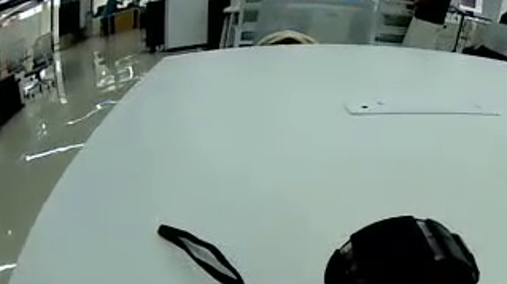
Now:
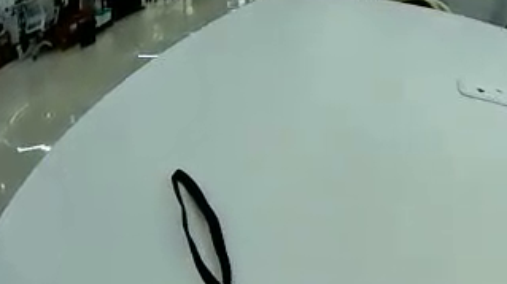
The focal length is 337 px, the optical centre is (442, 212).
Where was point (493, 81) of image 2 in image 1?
[373, 96]
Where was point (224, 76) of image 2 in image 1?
[158, 146]
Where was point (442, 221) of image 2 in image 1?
[372, 204]
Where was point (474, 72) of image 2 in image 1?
[354, 92]
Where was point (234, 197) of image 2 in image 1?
[216, 231]
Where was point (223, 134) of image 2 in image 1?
[182, 190]
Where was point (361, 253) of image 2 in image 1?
[326, 239]
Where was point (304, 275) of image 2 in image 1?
[293, 264]
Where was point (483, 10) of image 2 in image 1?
[344, 30]
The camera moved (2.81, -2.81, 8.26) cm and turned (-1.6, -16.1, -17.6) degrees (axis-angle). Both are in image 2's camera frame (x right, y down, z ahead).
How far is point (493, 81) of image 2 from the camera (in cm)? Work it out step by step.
In image 1: (373, 96)
Lens distortion: too large to triangulate
Depth by eye: about 47.4 cm
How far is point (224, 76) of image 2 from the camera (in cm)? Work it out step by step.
In image 1: (158, 146)
Lens distortion: too large to triangulate
Depth by eye: about 30.3 cm
